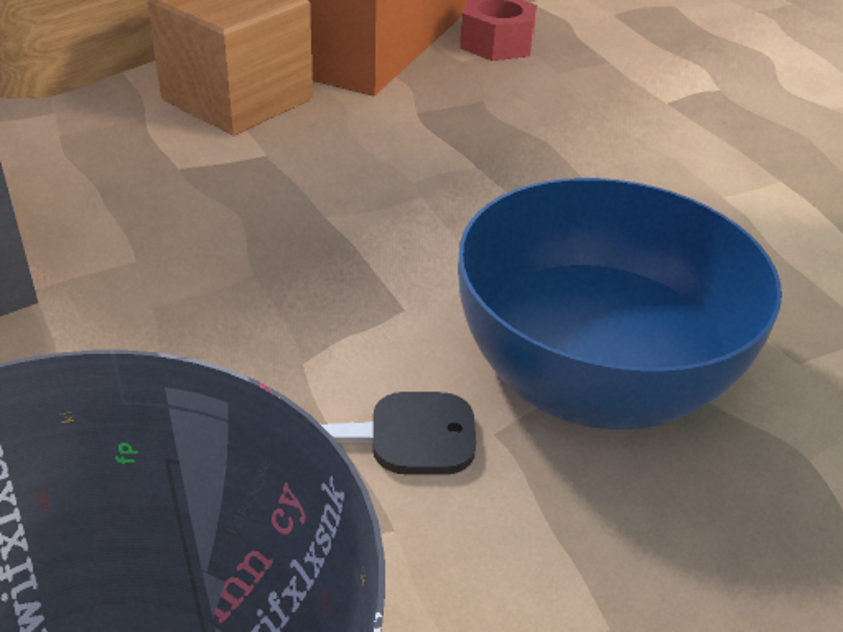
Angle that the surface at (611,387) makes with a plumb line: 6°
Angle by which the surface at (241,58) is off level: 90°
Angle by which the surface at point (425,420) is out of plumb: 90°
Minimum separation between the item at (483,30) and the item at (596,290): 15.1 cm
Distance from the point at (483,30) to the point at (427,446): 24.3 cm
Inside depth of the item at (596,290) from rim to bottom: 2.7 cm
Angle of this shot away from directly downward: 50°
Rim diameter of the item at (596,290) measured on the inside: 8.5 cm
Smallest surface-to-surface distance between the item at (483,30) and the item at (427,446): 21.8 cm
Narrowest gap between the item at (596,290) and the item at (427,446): 1.1 cm
